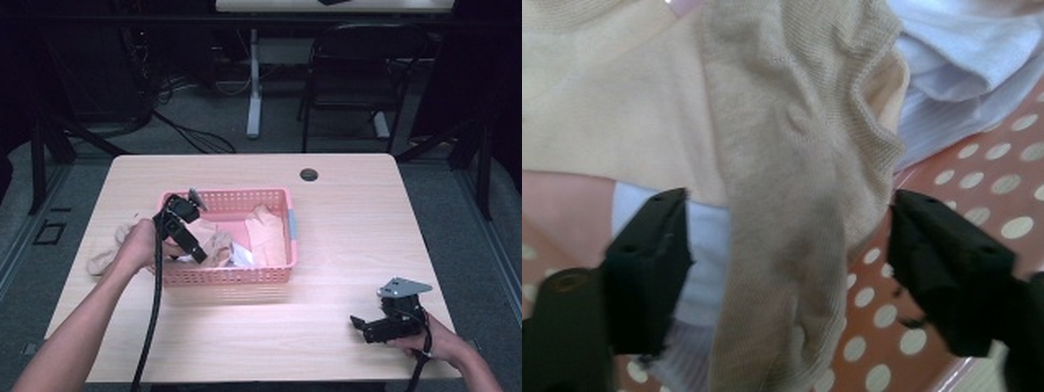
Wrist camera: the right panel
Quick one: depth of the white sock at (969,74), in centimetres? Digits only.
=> 13.1
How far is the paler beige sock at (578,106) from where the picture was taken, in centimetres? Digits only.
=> 14.0
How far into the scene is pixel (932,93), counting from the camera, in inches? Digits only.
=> 5.7
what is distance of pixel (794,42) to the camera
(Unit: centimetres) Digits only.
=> 11.9
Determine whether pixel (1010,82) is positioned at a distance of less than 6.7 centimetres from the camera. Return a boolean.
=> false
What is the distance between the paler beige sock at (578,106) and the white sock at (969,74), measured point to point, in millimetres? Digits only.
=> 152
